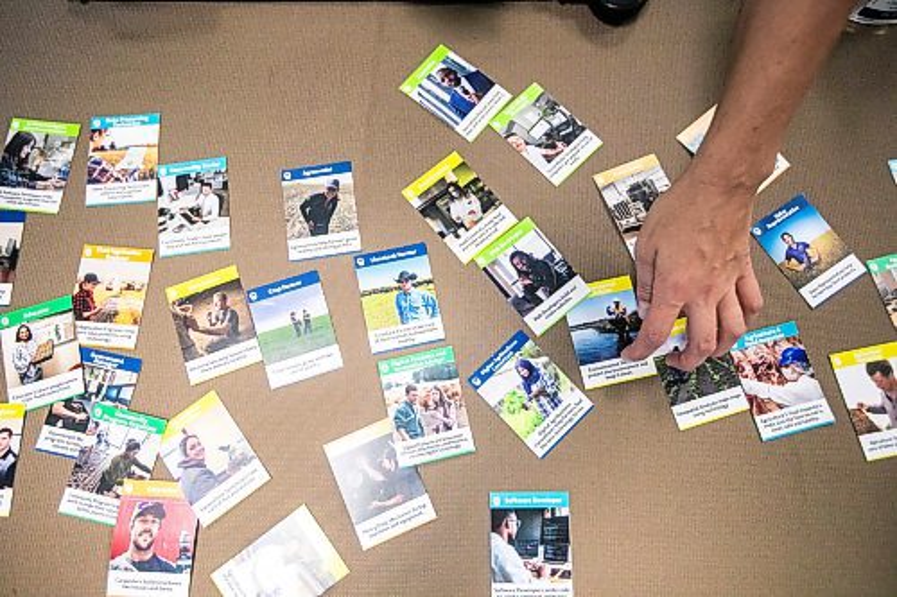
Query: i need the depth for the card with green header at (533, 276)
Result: 102.0 cm
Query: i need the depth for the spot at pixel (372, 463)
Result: 97.4 cm
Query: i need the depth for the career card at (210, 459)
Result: 97.5 cm
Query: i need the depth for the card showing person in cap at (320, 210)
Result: 103.9 cm
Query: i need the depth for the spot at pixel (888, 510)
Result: 97.2 cm
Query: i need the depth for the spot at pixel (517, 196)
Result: 104.7 cm
